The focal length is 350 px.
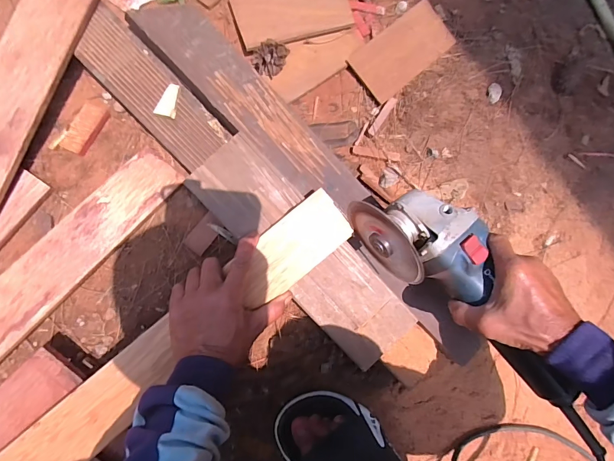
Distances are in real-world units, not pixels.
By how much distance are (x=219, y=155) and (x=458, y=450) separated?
1.592ft

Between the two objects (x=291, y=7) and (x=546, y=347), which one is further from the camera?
(x=291, y=7)

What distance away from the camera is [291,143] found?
42.9 centimetres

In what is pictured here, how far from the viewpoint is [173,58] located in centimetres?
42.0

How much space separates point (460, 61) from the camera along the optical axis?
0.516 metres

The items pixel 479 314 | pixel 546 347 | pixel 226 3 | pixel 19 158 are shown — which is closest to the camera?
pixel 546 347

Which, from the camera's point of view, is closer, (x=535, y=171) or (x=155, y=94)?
(x=155, y=94)

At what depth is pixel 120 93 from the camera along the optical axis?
0.418 m

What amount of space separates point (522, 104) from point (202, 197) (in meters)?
0.481

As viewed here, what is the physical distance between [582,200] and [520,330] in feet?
1.142

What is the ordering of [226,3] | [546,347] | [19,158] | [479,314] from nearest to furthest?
[546,347], [479,314], [19,158], [226,3]

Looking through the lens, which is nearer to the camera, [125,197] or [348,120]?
[125,197]

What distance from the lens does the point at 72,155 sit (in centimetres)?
43.4

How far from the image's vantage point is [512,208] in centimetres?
50.0

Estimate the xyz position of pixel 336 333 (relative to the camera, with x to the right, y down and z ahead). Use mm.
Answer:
(35, 121, 399)

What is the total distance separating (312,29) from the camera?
49.2 centimetres

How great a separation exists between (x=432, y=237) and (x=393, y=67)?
0.290m

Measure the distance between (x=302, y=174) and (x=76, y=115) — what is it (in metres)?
0.287

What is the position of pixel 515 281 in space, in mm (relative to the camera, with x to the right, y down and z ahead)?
(187, 46, 304)

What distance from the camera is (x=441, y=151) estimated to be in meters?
0.496

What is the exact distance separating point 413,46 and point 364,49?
72mm

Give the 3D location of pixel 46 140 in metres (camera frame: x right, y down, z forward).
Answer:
(-0.319, -0.110, 0.436)

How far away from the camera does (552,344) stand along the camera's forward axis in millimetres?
286
